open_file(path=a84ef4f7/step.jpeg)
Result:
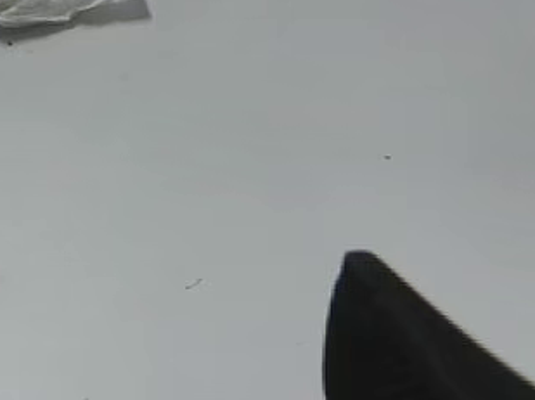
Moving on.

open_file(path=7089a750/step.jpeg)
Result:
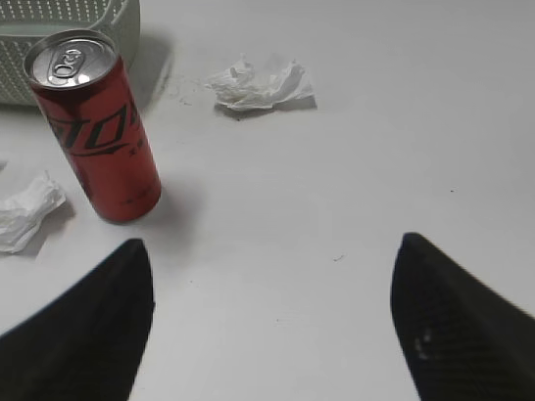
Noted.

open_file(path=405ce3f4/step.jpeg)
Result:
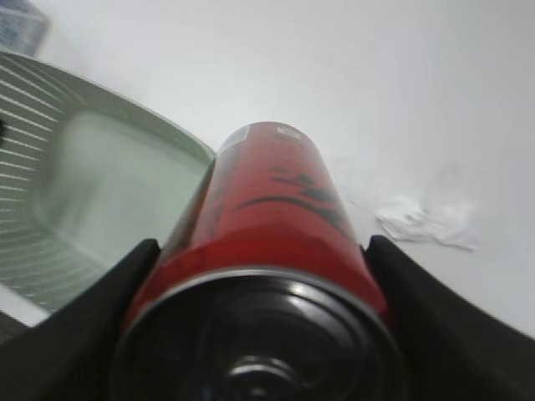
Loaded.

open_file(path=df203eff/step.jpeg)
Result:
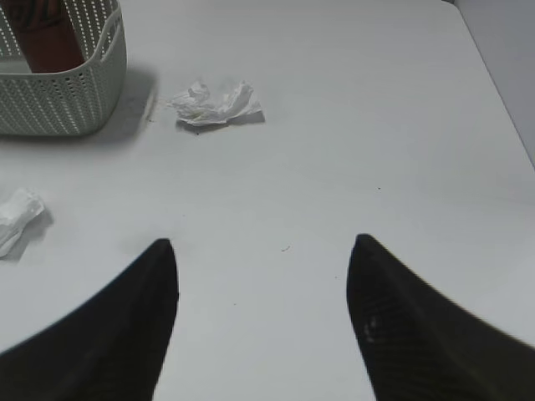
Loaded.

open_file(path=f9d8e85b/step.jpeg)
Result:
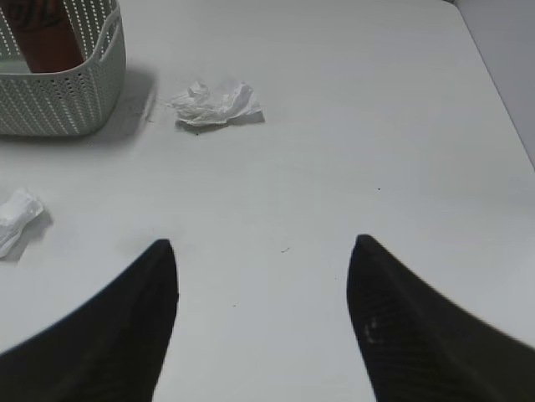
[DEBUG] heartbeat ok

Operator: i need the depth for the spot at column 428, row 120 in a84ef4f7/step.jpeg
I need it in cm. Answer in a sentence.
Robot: Relative to the camera, the spot at column 428, row 120 in a84ef4f7/step.jpeg sits at a depth of 43.1 cm.
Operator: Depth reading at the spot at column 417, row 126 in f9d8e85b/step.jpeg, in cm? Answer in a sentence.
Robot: The spot at column 417, row 126 in f9d8e85b/step.jpeg sits 46.1 cm from the camera.
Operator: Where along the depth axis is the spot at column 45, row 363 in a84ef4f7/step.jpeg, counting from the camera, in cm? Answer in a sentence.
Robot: The range from the camera to the spot at column 45, row 363 in a84ef4f7/step.jpeg is 33.2 cm.
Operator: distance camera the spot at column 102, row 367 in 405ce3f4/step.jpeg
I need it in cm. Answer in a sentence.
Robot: In camera coordinates, the spot at column 102, row 367 in 405ce3f4/step.jpeg has a depth of 7.8 cm.
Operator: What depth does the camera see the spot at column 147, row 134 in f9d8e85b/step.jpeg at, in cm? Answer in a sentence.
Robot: The spot at column 147, row 134 in f9d8e85b/step.jpeg has a depth from the camera of 44.3 cm.
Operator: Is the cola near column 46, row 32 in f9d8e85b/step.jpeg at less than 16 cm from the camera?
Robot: No
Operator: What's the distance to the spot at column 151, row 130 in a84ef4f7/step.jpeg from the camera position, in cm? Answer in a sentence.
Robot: The picture puts the spot at column 151, row 130 in a84ef4f7/step.jpeg at a depth of 40.6 cm.
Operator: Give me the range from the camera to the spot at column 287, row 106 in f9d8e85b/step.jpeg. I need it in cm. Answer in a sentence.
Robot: The estimated depth of the spot at column 287, row 106 in f9d8e85b/step.jpeg from the camera is 47.7 cm.
